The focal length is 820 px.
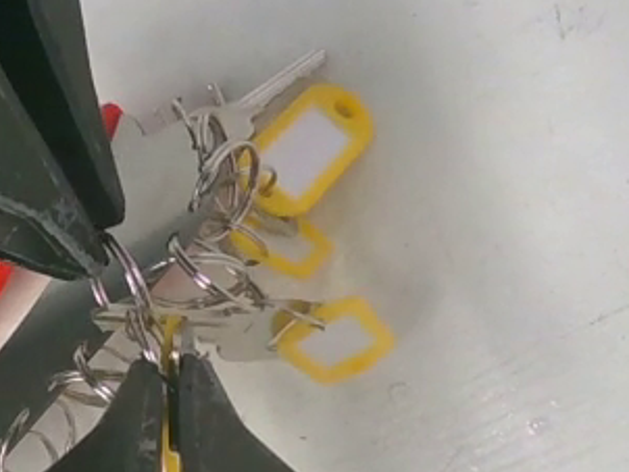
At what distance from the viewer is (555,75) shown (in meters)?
0.23

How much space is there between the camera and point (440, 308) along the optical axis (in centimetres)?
21.9

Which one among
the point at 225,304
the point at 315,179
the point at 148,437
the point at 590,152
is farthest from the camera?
the point at 590,152

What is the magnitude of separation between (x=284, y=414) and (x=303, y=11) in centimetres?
11.1

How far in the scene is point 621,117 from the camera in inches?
8.79

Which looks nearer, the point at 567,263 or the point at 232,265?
the point at 232,265

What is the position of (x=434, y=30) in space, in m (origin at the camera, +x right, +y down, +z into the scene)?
(0.031, -0.055, 0.229)

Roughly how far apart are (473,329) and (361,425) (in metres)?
0.04

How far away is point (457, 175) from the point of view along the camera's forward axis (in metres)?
0.22

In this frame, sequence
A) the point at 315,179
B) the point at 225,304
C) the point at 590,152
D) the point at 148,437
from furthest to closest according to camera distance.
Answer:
the point at 590,152 > the point at 315,179 > the point at 225,304 > the point at 148,437

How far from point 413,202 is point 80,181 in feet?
0.35

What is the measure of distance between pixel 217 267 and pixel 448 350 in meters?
0.08

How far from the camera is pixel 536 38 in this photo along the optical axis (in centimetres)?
22.7

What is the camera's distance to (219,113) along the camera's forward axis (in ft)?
0.63

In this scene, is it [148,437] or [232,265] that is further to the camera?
[232,265]

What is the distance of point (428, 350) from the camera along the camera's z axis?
8.56 inches

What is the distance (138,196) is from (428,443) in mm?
101

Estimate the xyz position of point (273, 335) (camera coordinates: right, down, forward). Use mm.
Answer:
(-9, 23, 185)

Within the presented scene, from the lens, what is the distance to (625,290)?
0.22 meters

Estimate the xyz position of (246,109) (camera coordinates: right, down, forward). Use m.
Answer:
(-0.018, -0.033, 0.216)

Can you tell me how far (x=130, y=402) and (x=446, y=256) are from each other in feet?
0.40

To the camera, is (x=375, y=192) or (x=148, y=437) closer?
(x=148, y=437)

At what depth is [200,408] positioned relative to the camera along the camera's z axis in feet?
0.38
